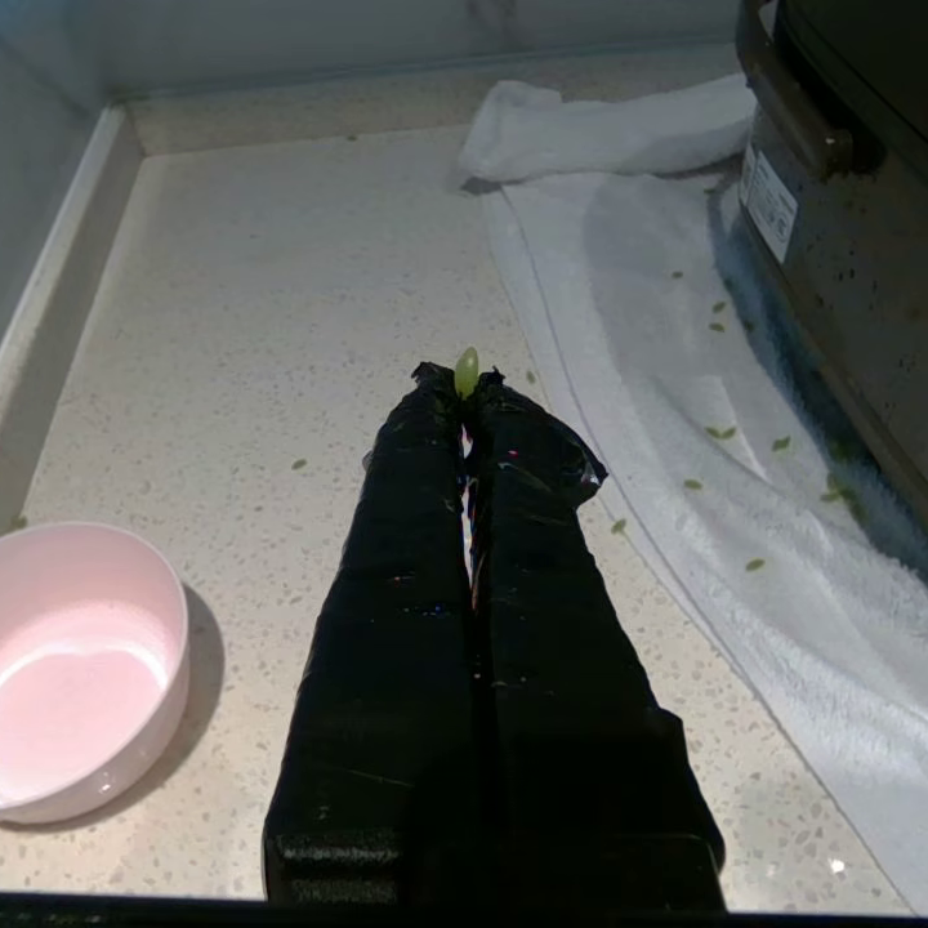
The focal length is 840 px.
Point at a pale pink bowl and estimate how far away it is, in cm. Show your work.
Location: (27, 685)
Edge pixels: (28, 529), (28, 822)
Apparent size = 822 - 529 = 293 px
Real size ≈ 11.7 cm
Depth = focal length · real size / apparent size = 840 · 11.7 / 293 = 33.5 cm
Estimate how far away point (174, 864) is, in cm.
29.9
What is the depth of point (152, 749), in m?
0.307
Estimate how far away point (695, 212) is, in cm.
51.3
